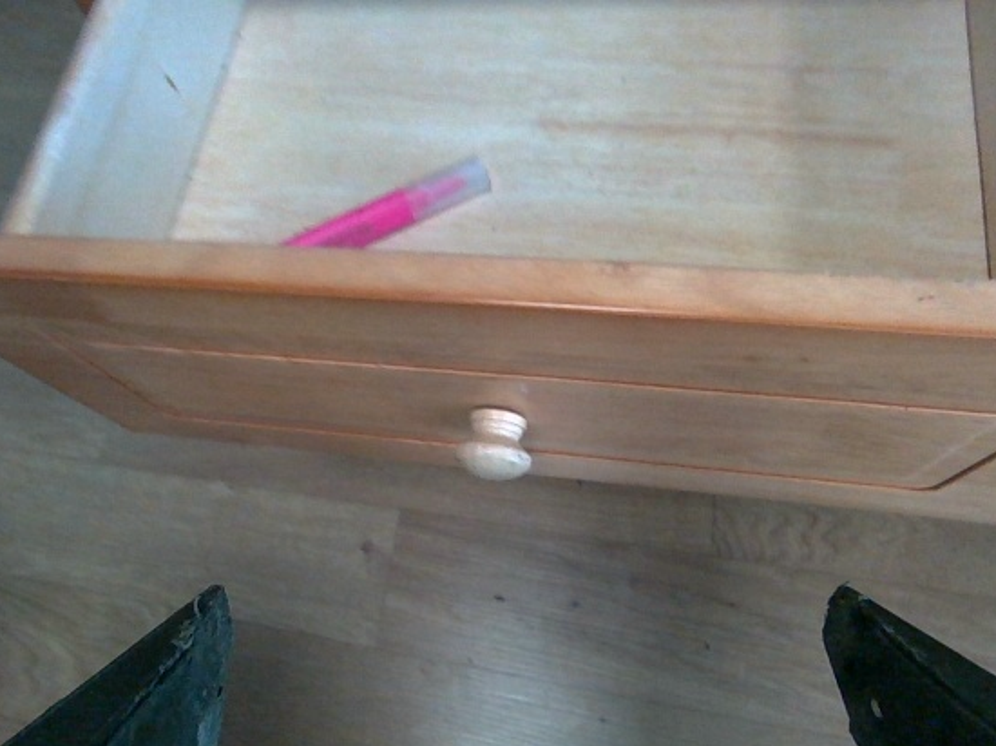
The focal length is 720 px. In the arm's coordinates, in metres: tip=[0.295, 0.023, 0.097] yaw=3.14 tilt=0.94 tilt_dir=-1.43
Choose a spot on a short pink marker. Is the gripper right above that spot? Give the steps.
Short pink marker: at (390, 207)
Spot straight below the gripper: (576, 720)
Gap right in the picture: about -0.060 m
Gap up in the picture: about 0.188 m
Picture right, in the arm's axes = (cos(yaw), sin(yaw)) = (cos(3.14), sin(3.14)) = (-1.000, 0.002)
Picture up, in the arm's axes = (-sin(yaw), cos(yaw)) = (-0.002, -1.000)
Move = gap right * picture right + gap up * picture up = -0.060 * (-1.000, 0.002) + 0.188 * (-0.002, -1.000) = (0.060, -0.188) m
Target = tip + move = (0.295, 0.023) + (0.060, -0.188) = (0.355, -0.165) m
Length of the move = sqrt(0.060^2 + (-0.188)^2) = 0.197 m
Lined up (within 0.02 m)? 0.197 >= 0.02, so no
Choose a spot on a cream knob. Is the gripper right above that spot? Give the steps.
Cream knob: at (498, 444)
Spot straight below the gripper: (576, 720)
Gap right in the picture: about -0.013 m
Gap up in the picture: about 0.070 m
Picture right, in the arm's axes = (cos(yaw), sin(yaw)) = (cos(3.14), sin(3.14)) = (-1.000, 0.002)
Picture up, in the arm's axes = (-sin(yaw), cos(yaw)) = (-0.002, -1.000)
Move = gap right * picture right + gap up * picture up = -0.013 * (-1.000, 0.002) + 0.070 * (-0.002, -1.000) = (0.013, -0.070) m
Target = tip + move = (0.295, 0.023) + (0.013, -0.070) = (0.308, -0.047) m
Length of the move = sqrt(0.013^2 + (-0.070)^2) = 0.071 m
Lined up (within 0.02 m)? 0.071 >= 0.02, so no
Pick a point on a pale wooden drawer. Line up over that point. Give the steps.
Pale wooden drawer: at (598, 127)
Spot straight below the gripper: (576, 720)
Gap right in the picture: about 0.028 m
Gap up in the picture: about 0.229 m
Picture right, in the arm's axes = (cos(yaw), sin(yaw)) = (cos(3.14), sin(3.14)) = (-1.000, 0.002)
Picture up, in the arm's axes = (-sin(yaw), cos(yaw)) = (-0.002, -1.000)
Move = gap right * picture right + gap up * picture up = 0.028 * (-1.000, 0.002) + 0.229 * (-0.002, -1.000) = (-0.028, -0.229) m
Target = tip + move = (0.295, 0.023) + (-0.028, -0.229) = (0.267, -0.206) m
Length of the move = sqrt((-0.028)^2 + (-0.229)^2) = 0.231 m
Lined up before the move (within 0.02 m)? 0.231 >= 0.02, so no
